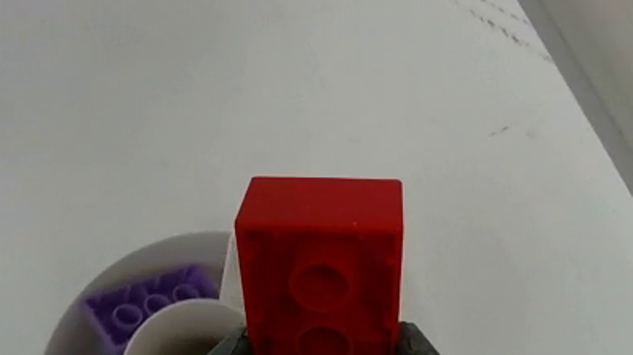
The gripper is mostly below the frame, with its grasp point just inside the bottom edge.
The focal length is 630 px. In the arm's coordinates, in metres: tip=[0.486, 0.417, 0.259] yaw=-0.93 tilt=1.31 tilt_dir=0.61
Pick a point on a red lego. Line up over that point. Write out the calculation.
Red lego: at (320, 242)
Spot straight below the gripper: (328, 340)
Offset right in the image: about -0.005 m
Offset up in the image: about 0.007 m
Image right, in the arm's axes = (cos(yaw), sin(yaw)) = (cos(-0.93), sin(-0.93)) = (0.598, -0.802)
Image up, in the arm's axes = (-sin(yaw), cos(yaw)) = (0.802, 0.598)
Move = offset right * image right + offset up * image up = -0.005 * (0.598, -0.802) + 0.007 * (0.802, 0.598) = (0.003, 0.008) m
New position = tip + move = (0.486, 0.417) + (0.003, 0.008) = (0.489, 0.425) m
Distance to move = sqrt(0.003^2 + 0.008^2) = 0.009 m
Lined up already (within 0.02 m)? 0.009 < 0.02, so yes
